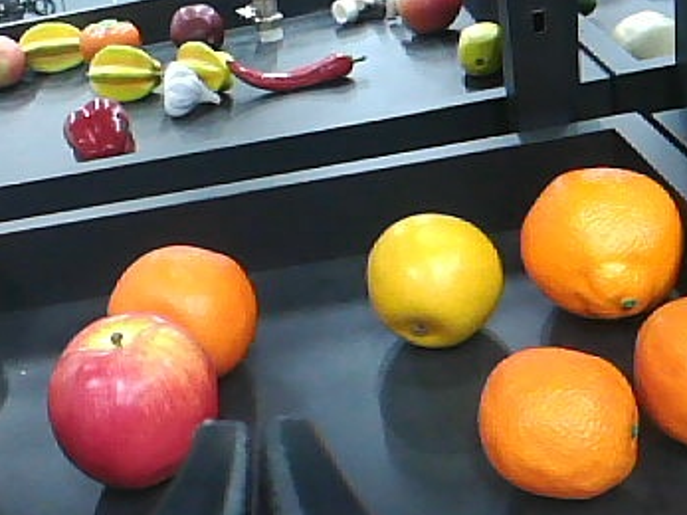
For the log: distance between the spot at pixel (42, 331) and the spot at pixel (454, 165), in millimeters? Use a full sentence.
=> distance from the spot at pixel (42, 331) to the spot at pixel (454, 165) is roughly 346 mm
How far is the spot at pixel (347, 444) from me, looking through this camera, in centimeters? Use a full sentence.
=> The spot at pixel (347, 444) sits 56.9 cm from the camera.
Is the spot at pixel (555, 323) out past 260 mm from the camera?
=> Yep
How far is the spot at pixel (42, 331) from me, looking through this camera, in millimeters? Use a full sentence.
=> The spot at pixel (42, 331) appears at a camera distance of 751 mm.
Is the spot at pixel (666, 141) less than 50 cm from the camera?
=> Nope
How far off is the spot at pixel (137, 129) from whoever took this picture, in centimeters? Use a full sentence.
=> Looking through the camera, the spot at pixel (137, 129) is about 115.4 cm away.
